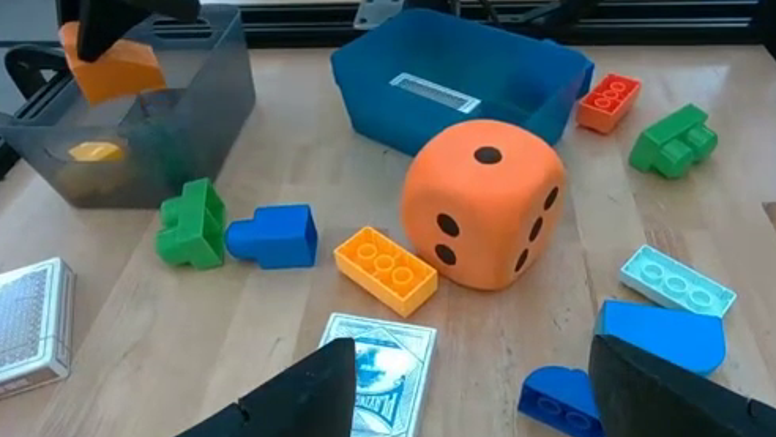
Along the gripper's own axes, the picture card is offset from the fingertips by three centimetres to the left, ten centimetres down and fourteen centimetres forward.
